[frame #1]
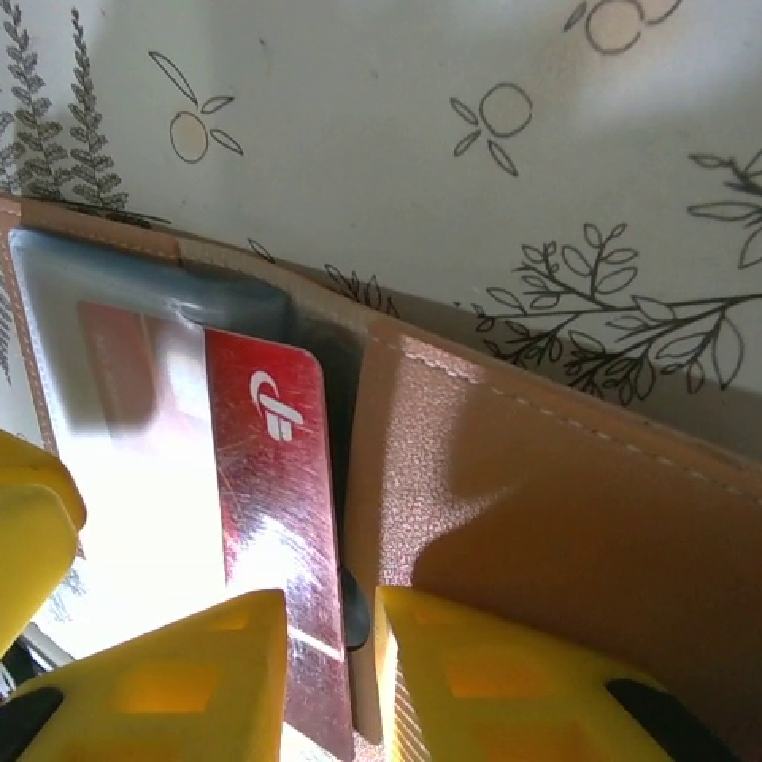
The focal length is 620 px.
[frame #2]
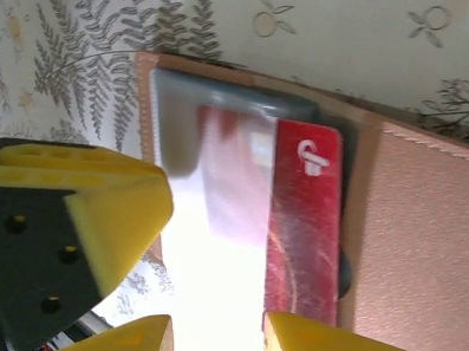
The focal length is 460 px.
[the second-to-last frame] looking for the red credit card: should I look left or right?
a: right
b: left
b
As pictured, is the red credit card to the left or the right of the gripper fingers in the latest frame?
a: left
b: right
b
